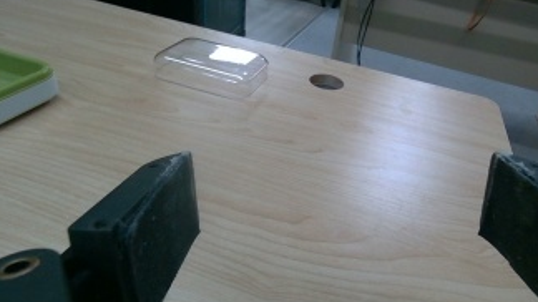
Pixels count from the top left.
Comparing the lid and the soap dish, the more distant object is the lid.
From one end to the other, the lid is roughly 132 millimeters.
